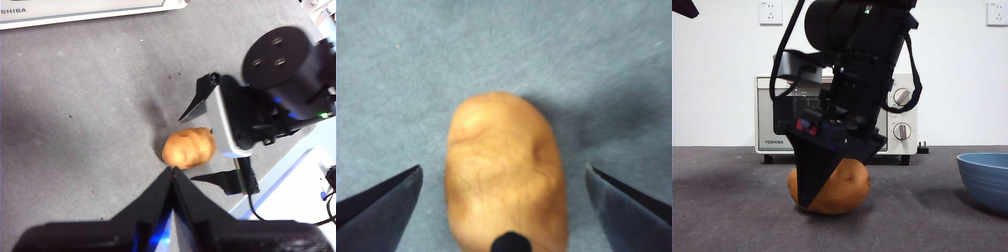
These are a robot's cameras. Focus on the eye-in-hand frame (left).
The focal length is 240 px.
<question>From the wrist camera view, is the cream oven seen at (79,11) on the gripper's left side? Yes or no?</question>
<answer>yes</answer>
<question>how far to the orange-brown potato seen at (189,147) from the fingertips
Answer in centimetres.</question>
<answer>approx. 22.3 centimetres</answer>
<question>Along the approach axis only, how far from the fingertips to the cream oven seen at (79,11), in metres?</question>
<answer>approx. 0.293 metres</answer>
